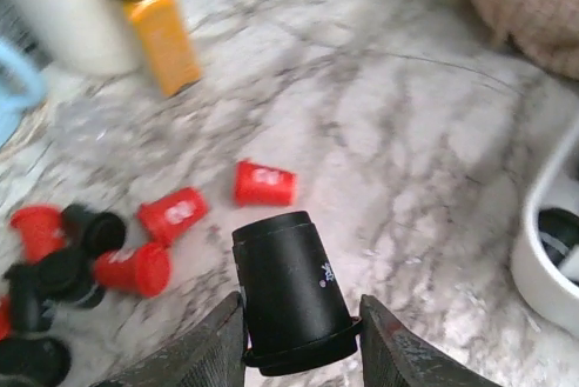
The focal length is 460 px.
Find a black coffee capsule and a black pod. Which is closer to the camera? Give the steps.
Black coffee capsule: pixel (302, 326), depth ≈ 12.3 cm
Black pod: pixel (65, 273), depth ≈ 28.4 cm
Depths: 12.3 < 28.4
Closer to the camera: black coffee capsule
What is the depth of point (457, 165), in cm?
35.2
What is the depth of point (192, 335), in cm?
10.5
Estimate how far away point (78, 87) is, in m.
0.412
